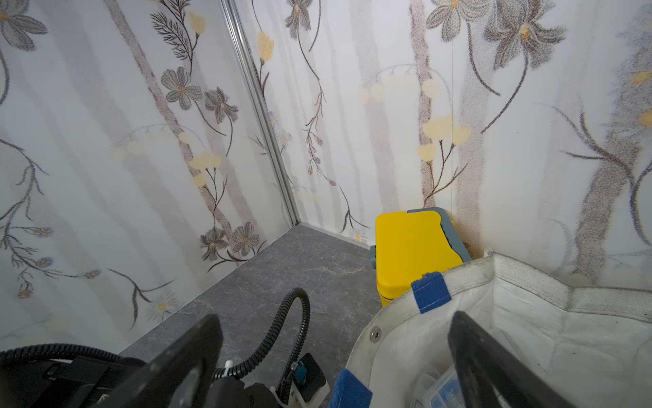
Sideways, where's the yellow lidded box at (412,254) compared to the fingertips?
Right 14.7 cm.
Along the gripper's pointing direction, how far is the fingertip plane from the yellow lidded box at (412,254)?
About 27.0 cm.
